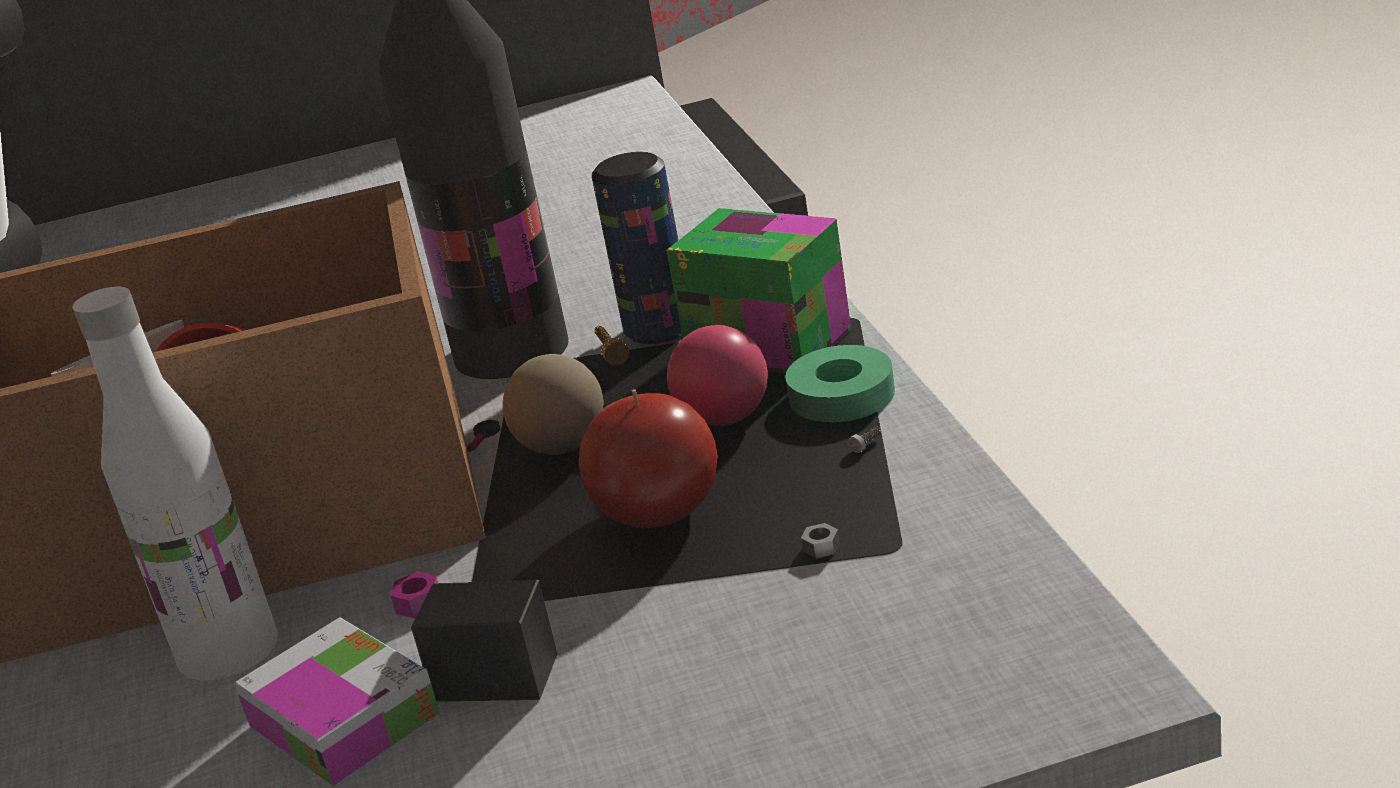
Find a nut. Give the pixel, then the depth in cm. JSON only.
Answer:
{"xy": [411, 593], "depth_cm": 104.1}

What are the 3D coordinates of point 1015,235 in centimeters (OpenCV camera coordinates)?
(59.2, -29.7, 326.9)

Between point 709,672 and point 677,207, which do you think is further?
point 677,207

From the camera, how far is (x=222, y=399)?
3.307ft

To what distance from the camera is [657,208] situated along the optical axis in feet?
4.06

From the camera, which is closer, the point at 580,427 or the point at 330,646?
the point at 330,646

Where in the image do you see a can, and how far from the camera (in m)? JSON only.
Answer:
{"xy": [639, 243], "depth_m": 1.242}

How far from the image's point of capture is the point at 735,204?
4.905 feet

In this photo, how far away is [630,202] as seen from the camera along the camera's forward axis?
48.30 inches

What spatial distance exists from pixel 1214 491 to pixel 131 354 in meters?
1.83

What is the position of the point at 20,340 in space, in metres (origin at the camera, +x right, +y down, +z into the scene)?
(-0.453, -0.036, 1.162)

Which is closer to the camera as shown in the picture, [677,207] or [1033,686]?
[1033,686]

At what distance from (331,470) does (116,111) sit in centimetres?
82.3

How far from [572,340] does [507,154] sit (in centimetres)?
16.7

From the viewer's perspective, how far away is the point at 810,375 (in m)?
1.16

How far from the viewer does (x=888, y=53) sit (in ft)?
14.12

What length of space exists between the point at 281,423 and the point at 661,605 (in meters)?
0.25

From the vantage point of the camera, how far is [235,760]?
93.4cm

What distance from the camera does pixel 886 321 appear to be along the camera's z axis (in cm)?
304.7
